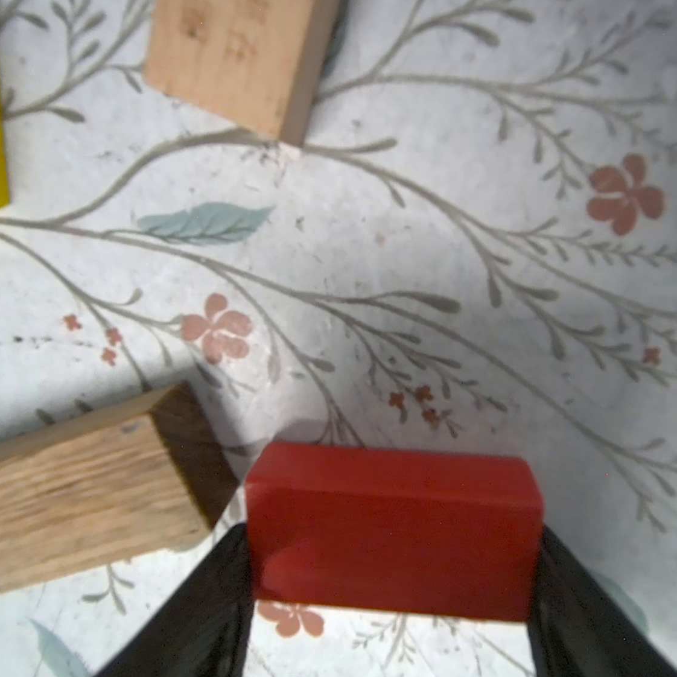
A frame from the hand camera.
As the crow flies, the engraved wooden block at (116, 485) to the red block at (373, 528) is fifty-three millimetres.
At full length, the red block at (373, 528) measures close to fifty-nine millimetres.
